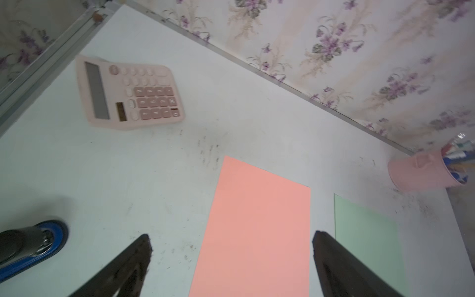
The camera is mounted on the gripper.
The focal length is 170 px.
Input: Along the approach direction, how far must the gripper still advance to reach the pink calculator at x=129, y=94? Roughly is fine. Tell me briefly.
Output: 9 inches more.
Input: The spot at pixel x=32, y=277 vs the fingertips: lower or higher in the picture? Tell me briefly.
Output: The spot at pixel x=32, y=277 is lower in the picture.
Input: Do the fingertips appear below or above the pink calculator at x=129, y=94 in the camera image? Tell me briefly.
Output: The fingertips appear below the pink calculator at x=129, y=94 in the camera image.
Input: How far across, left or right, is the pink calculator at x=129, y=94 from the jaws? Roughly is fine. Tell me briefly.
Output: From here, 7 inches left.
